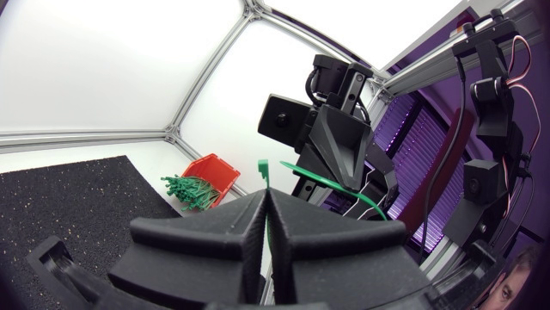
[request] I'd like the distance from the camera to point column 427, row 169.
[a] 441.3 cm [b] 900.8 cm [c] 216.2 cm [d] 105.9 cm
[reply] [c] 216.2 cm
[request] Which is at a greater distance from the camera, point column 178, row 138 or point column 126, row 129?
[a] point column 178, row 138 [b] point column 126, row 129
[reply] [a] point column 178, row 138
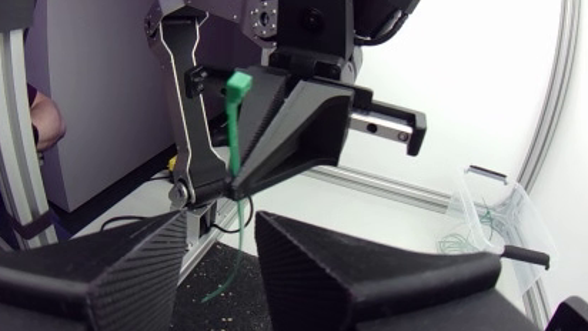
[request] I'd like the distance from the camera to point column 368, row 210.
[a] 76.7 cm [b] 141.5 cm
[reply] [a] 76.7 cm
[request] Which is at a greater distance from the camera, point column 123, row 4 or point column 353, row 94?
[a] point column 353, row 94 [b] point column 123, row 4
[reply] [b] point column 123, row 4
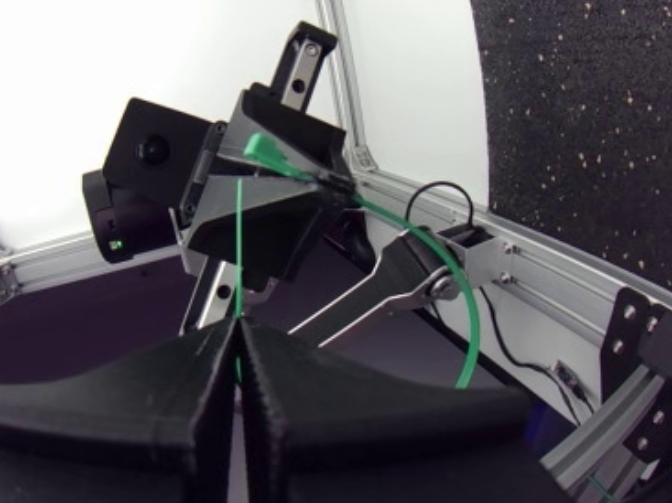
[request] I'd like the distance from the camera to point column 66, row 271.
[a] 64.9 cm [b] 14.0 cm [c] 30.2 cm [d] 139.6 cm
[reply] [a] 64.9 cm
